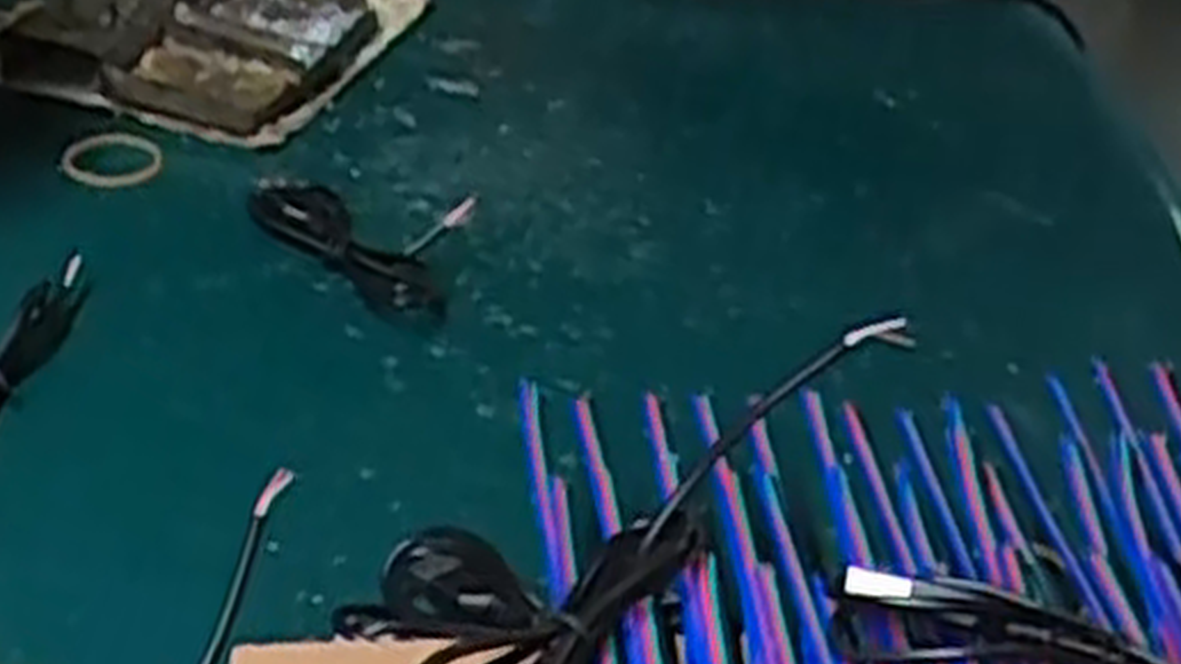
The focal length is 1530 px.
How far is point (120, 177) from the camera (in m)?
0.512
